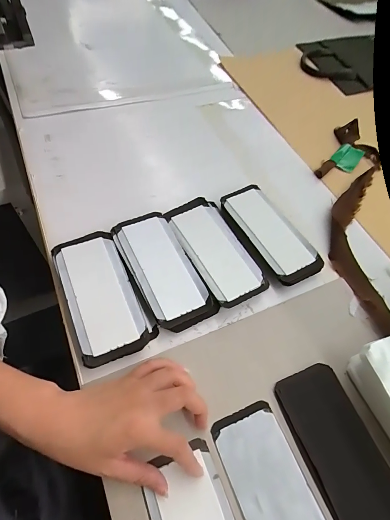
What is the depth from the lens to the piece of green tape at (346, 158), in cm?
55.5
